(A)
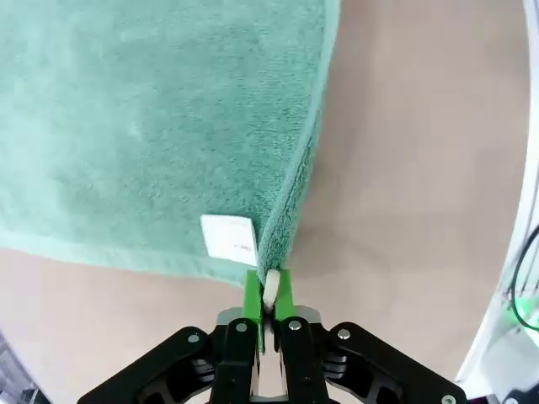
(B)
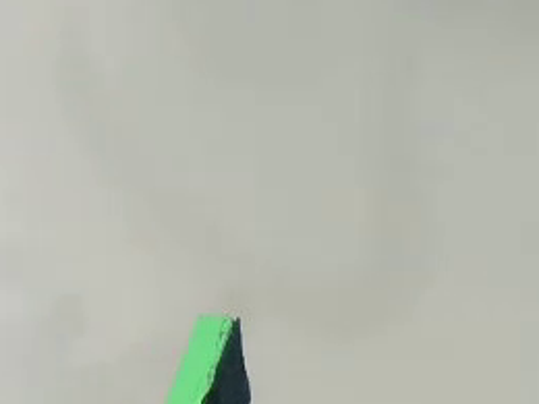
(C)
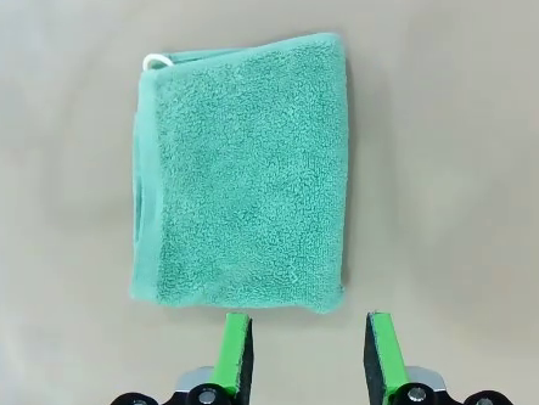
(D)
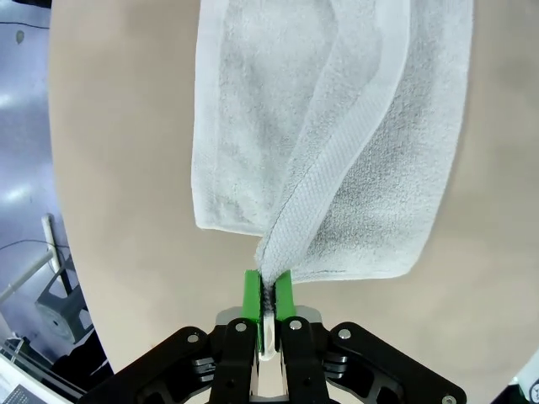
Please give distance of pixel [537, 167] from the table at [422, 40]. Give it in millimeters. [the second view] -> 90 millimetres.
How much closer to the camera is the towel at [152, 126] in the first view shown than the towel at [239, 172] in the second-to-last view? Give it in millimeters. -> 163 millimetres.
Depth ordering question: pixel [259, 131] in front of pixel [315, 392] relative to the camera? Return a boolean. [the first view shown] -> False
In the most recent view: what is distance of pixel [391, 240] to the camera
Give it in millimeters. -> 221 millimetres.
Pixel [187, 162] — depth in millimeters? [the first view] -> 168 millimetres.
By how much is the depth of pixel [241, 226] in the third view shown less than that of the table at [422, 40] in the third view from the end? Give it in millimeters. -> 62 millimetres.
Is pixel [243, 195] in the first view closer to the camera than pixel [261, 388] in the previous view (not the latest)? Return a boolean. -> True
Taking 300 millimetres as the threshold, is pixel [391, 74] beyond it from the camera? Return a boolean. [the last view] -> False
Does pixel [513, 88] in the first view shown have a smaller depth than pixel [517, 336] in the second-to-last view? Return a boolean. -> True
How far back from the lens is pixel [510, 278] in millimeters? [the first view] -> 309 millimetres.
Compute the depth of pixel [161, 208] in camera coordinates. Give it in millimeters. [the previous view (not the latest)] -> 342 millimetres.
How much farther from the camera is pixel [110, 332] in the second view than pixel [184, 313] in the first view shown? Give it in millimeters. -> 156 millimetres.
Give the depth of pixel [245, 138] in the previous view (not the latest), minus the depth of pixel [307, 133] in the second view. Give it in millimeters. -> -53 millimetres.
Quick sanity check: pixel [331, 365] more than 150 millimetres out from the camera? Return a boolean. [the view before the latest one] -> True
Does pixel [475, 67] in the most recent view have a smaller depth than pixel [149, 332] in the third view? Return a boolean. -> True
